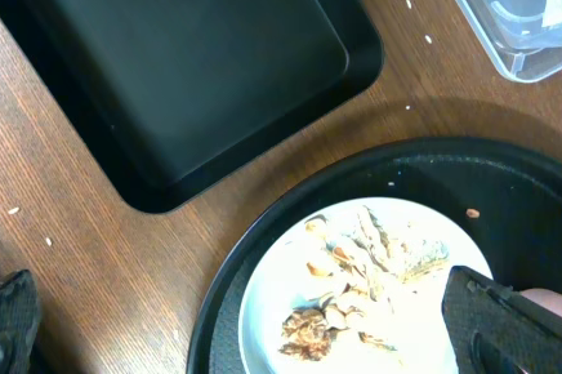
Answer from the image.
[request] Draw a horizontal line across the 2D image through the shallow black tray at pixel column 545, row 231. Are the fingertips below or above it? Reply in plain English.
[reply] The fingertips appear below the shallow black tray at pixel column 545, row 231 in the 2D image.
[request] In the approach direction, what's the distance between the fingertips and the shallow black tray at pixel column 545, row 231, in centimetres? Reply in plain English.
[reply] Only counting the approach direction, the shallow black tray at pixel column 545, row 231 is forward of the fingertip plane by 18 cm.
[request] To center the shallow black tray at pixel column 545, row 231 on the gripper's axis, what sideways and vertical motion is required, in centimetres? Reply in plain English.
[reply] In the gripper's frame, pointing the fingers straight at the shallow black tray at pixel column 545, row 231 calls for a shift of 23 cm to the right and 13 cm down.
